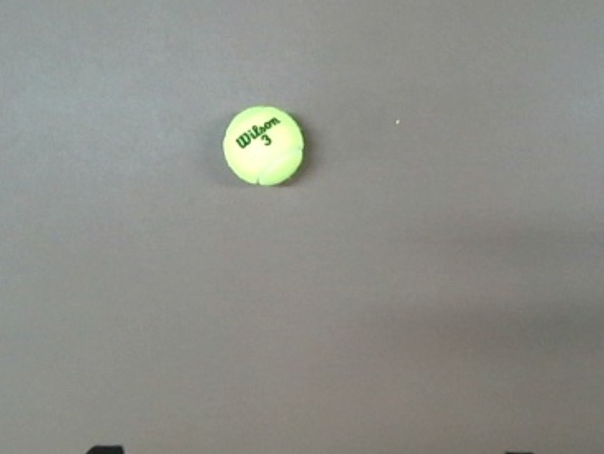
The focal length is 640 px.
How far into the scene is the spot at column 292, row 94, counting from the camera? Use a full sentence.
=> The camera sees the spot at column 292, row 94 at a depth of 59.4 cm.
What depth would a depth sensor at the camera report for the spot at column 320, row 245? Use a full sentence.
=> From the viewpoint of this photo, the spot at column 320, row 245 is 60.7 cm away.
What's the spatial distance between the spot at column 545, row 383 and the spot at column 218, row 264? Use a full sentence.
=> Measured in 3D, the distance from the spot at column 545, row 383 to the spot at column 218, row 264 is 33.8 cm.
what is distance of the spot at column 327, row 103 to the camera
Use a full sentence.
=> From where the picture was taken, the spot at column 327, row 103 is about 59.3 cm away.
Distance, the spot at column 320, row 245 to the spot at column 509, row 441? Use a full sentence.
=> The spot at column 320, row 245 and the spot at column 509, row 441 sit about 27.1 cm from each other.
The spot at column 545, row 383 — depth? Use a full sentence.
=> The camera is separated from the spot at column 545, row 383 by 60.6 cm.
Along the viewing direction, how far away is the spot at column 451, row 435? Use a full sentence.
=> Measured from the camera, the spot at column 451, row 435 is 61.8 cm away.
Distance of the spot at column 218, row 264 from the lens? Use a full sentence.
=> The camera is separated from the spot at column 218, row 264 by 61.5 cm.
